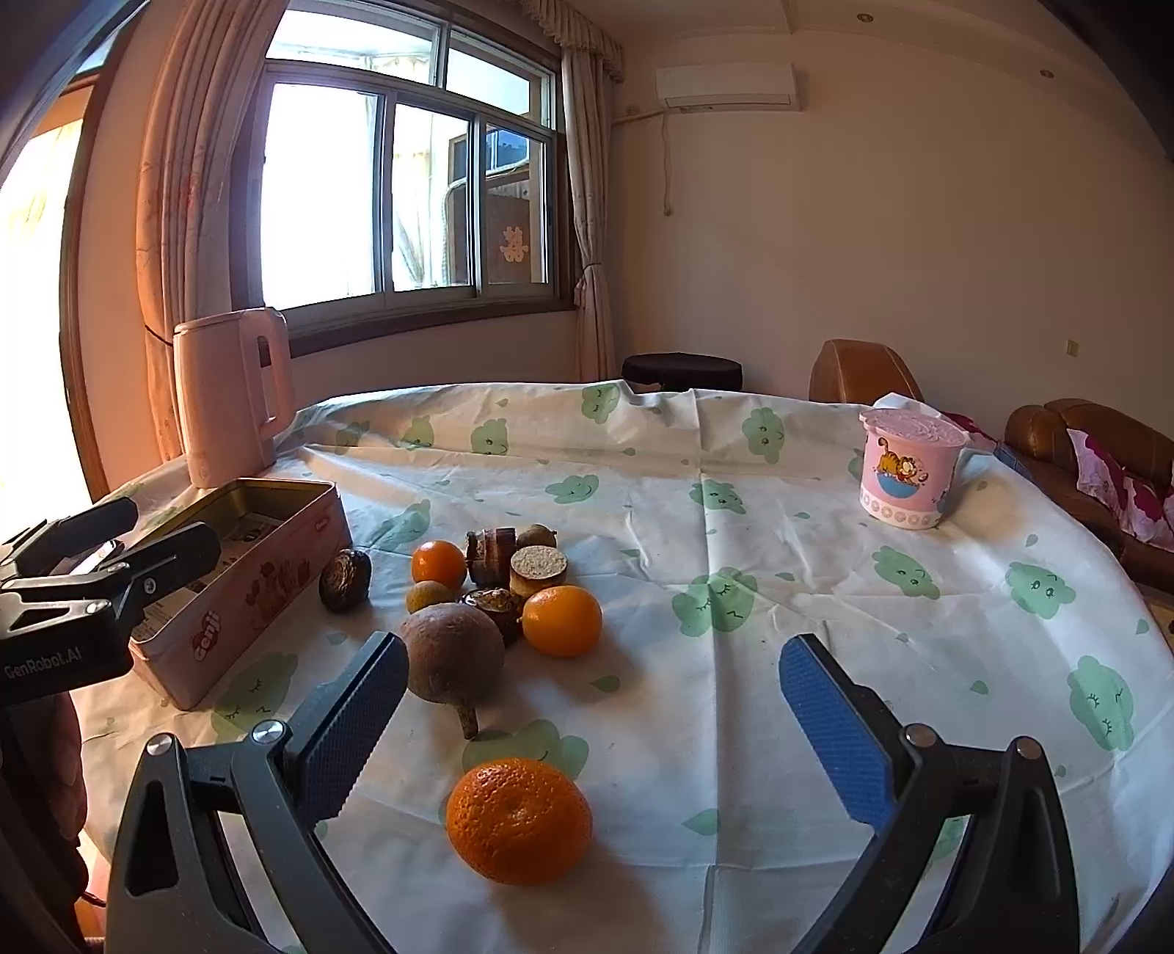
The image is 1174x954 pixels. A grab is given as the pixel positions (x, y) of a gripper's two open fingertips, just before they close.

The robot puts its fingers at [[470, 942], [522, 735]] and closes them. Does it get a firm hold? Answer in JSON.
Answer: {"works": true}

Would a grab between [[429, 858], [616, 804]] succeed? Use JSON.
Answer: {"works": true}

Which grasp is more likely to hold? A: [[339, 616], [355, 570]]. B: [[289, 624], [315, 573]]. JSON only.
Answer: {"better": "A", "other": "misses"}

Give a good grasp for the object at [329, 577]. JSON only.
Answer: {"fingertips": [[304, 608], [385, 566]]}

